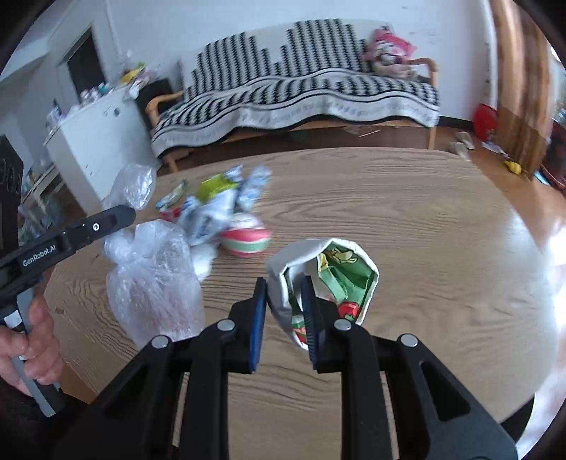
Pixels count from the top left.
What depth would a depth sensor at the camera report for the spot at (227, 280)? Reply in plain English.
=> The distance between the lens and the spot at (227, 280) is 0.264m.
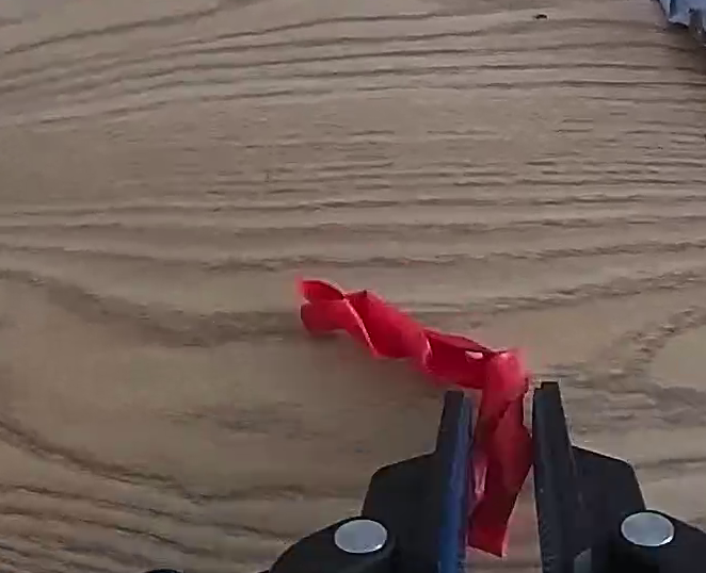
What depth would a depth sensor at the camera report for the spot at (475, 43)? Reply in plain English.
=> The distance between the lens and the spot at (475, 43) is 0.198m.
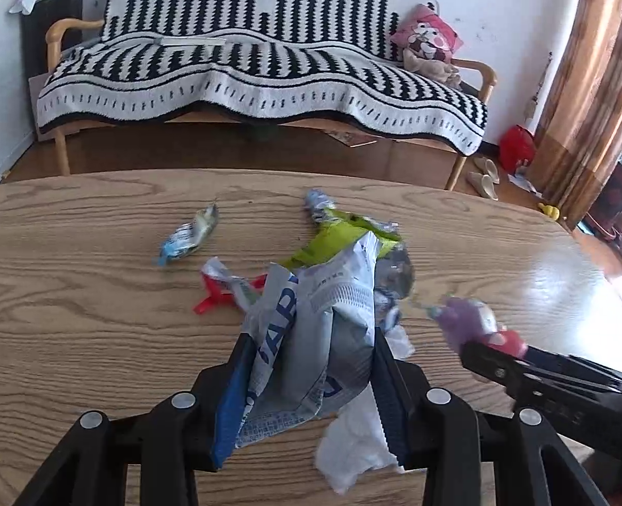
What depth would a depth sensor at the camera report for the spot at (265, 503)? Reply in plain English.
=> The distance between the lens and the spot at (265, 503) is 0.145m.
